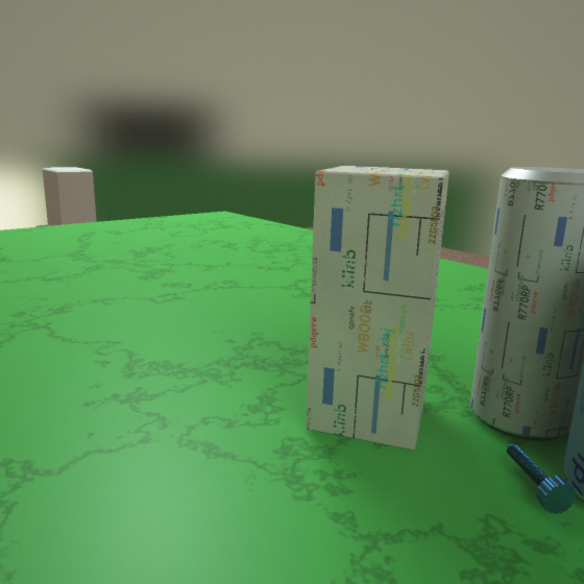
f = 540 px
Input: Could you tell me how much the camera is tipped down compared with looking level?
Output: 16 deg
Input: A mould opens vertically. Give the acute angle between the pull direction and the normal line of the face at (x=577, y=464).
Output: 90 deg
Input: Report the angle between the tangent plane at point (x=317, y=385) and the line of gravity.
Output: 0 deg
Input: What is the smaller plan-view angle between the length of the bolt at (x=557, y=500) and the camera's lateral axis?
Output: 81 deg
